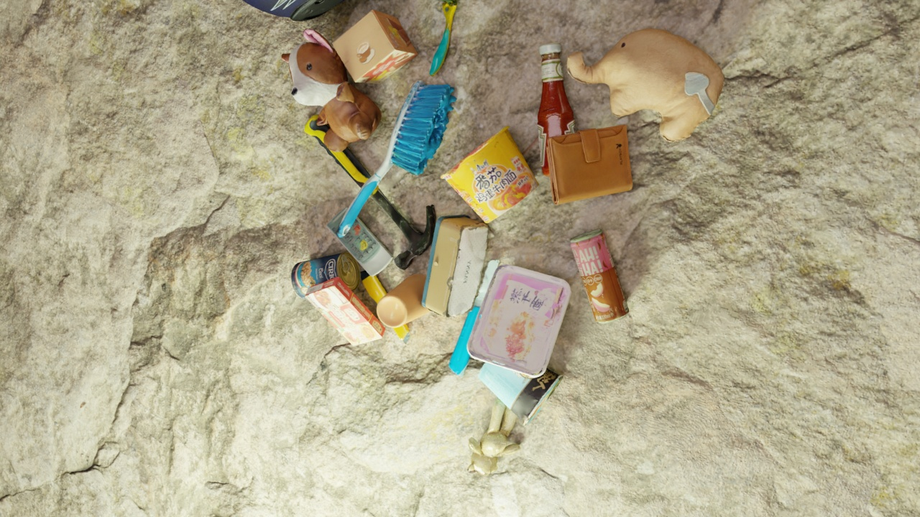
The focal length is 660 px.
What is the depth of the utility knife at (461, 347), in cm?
119.2
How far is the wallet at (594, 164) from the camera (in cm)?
102.9
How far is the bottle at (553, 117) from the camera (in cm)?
105.0
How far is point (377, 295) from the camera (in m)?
1.245
